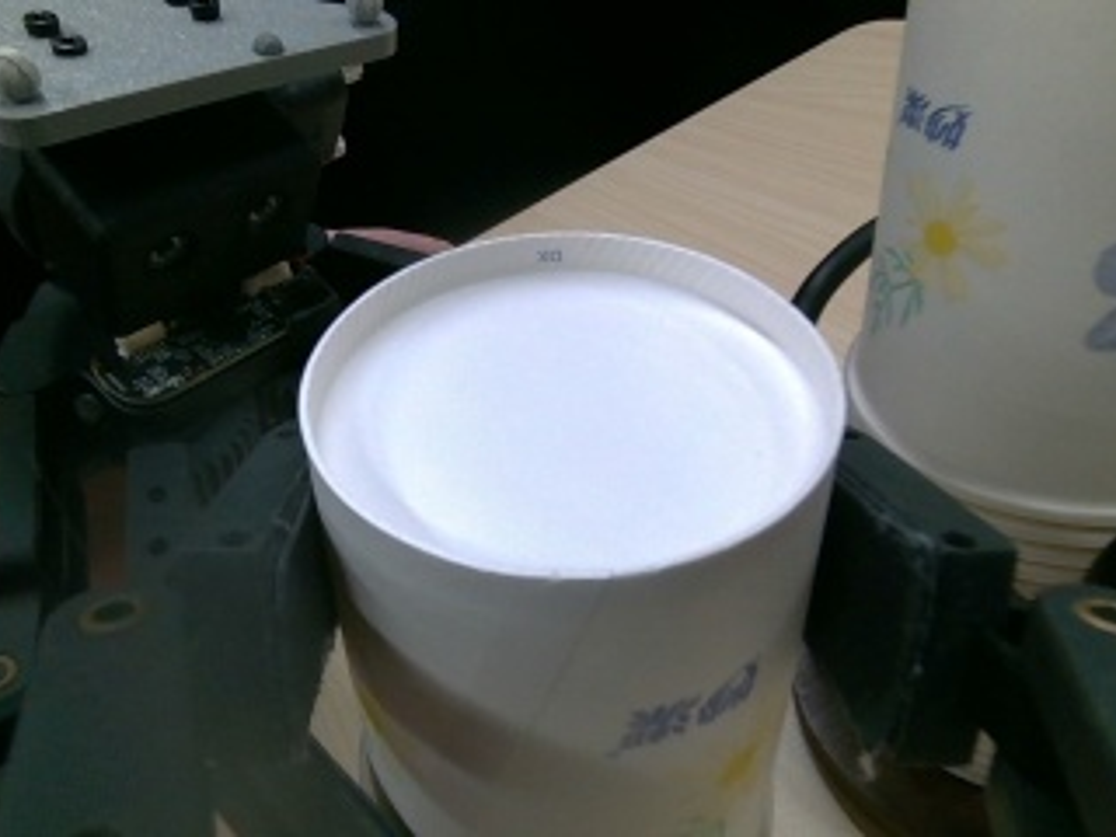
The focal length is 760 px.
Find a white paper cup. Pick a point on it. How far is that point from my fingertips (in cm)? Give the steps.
Where the fingertips would meet: at (550, 461), depth ≈ 11.2 cm
White paper cup: at (577, 395), depth ≈ 7.9 cm
Ahead = object depth − fingertip depth = 7.9 − 11.2 = -3.3 cm
Right of the fingertips ≈ 0.0 cm
Down from the fingertips ≈ -0.9 cm
Distance = √(ahead² + right² + down²) = √((-3.3)² + 0.0² + (-0.9)²) = 3.4 cm
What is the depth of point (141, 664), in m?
0.06
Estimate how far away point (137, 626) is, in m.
0.06
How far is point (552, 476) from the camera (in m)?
0.07
